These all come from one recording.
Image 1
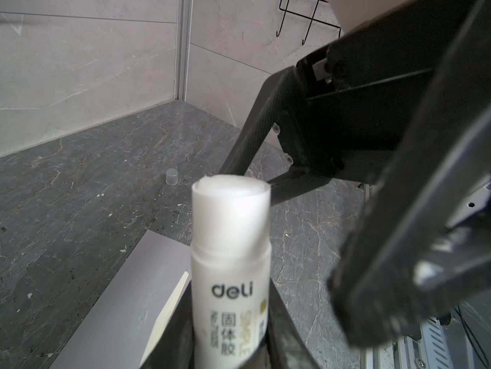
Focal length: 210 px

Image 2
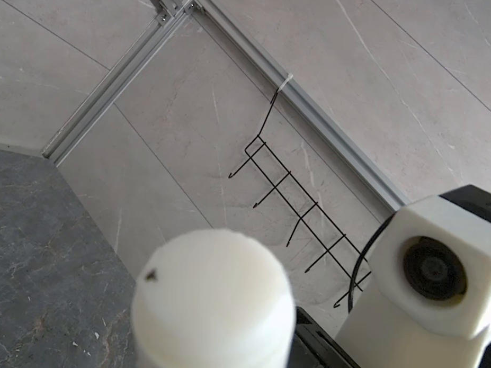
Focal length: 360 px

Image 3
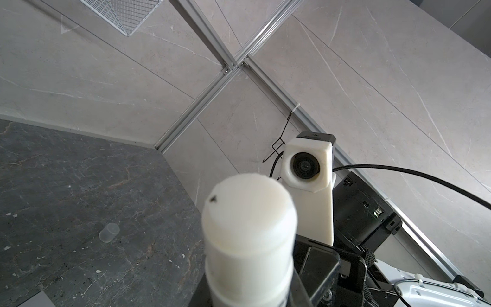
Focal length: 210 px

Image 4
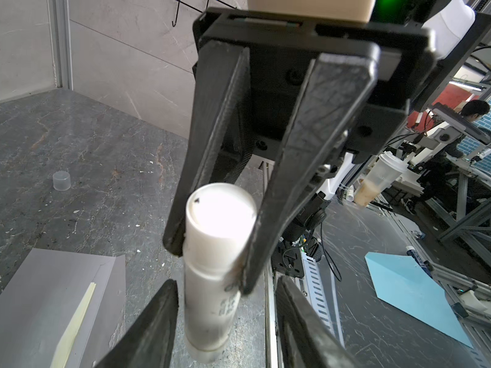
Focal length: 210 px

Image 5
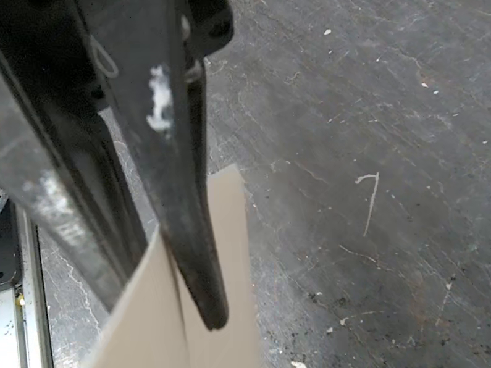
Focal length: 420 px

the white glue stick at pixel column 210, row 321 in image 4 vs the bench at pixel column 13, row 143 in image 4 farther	The bench.
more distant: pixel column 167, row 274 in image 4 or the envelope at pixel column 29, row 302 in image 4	Pixel column 167, row 274 in image 4.
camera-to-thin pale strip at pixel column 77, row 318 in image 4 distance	24.7 cm.
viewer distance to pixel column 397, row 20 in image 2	69.2 cm.
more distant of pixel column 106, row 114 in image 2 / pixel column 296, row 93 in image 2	Pixel column 106, row 114 in image 2.
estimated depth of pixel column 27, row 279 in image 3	29.3 cm.
